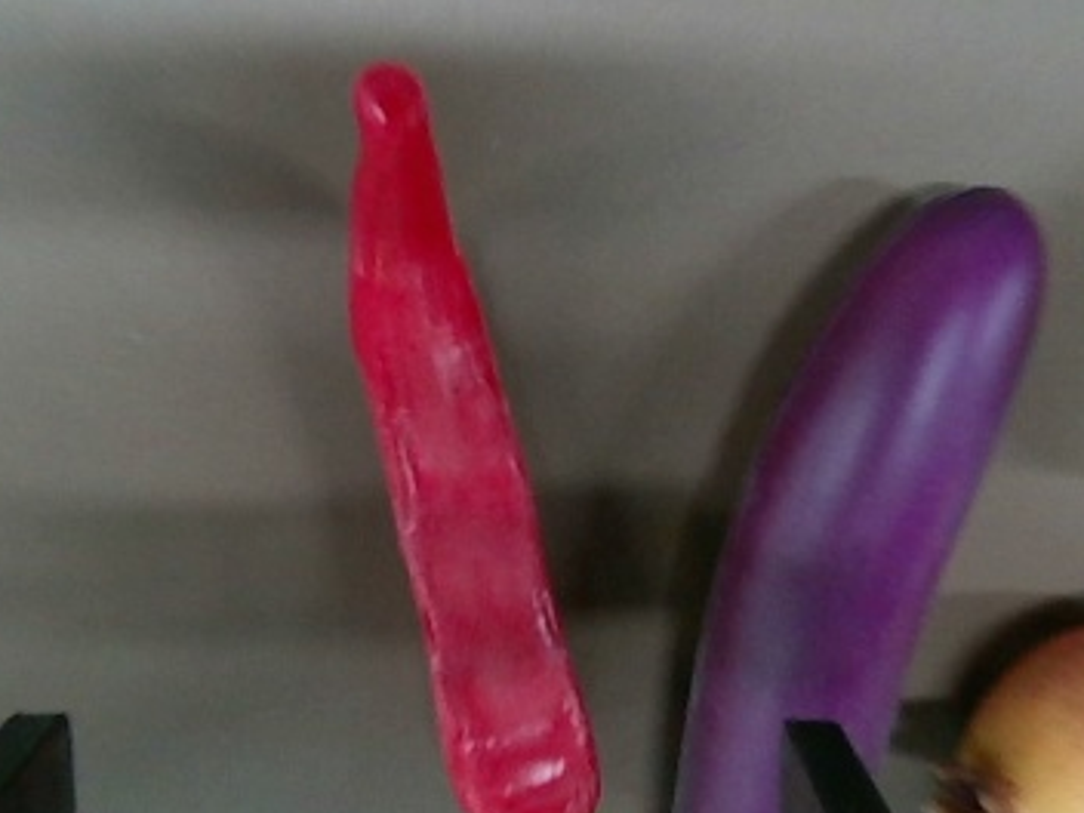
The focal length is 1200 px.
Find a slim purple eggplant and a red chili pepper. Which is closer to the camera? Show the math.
Slim purple eggplant: at (876, 451), depth: about 20.5 cm
Red chili pepper: at (512, 719), depth: about 22.9 cm
Depths: 20.5 < 22.9
Closer: slim purple eggplant
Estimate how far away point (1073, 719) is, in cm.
23.1
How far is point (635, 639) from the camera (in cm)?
25.4
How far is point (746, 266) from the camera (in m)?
0.231
